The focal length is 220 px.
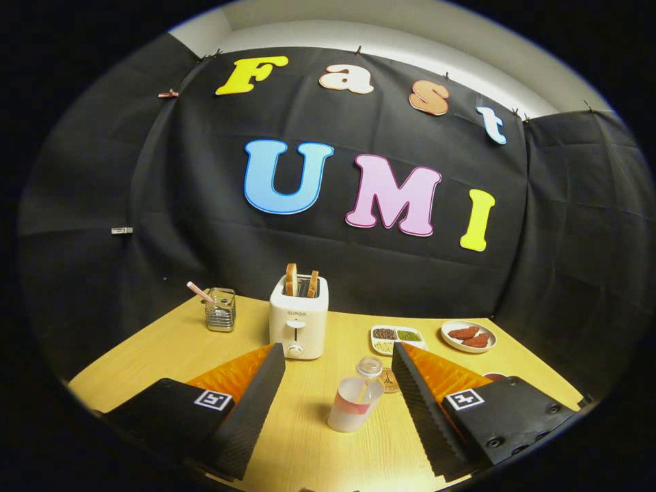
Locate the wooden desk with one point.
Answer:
[310,444]

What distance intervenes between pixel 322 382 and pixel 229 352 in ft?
0.714

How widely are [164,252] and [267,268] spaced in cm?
44.4

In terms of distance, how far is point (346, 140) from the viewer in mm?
776

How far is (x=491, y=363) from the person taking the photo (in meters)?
0.426

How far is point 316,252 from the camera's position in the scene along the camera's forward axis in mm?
795

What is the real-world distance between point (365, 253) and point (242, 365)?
731mm

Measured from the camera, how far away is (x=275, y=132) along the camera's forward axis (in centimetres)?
74.7

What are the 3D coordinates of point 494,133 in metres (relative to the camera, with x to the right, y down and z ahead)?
(0.896, -0.736, 0.823)

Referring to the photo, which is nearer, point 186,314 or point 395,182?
point 186,314

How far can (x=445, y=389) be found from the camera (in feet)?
0.238

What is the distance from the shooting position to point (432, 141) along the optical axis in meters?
0.810

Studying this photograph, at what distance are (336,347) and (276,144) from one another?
2.605 ft

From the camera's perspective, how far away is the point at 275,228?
30.33 inches

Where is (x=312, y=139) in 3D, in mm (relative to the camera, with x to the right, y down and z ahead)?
(-65, -463, 763)

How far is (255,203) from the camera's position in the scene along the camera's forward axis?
754 millimetres

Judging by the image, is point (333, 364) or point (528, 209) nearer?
point (333, 364)

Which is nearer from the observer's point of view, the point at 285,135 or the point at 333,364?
the point at 333,364
